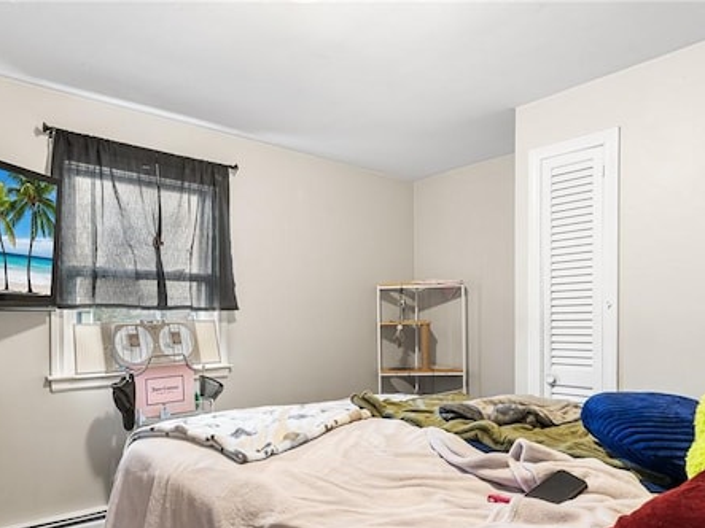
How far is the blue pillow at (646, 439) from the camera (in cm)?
139.5
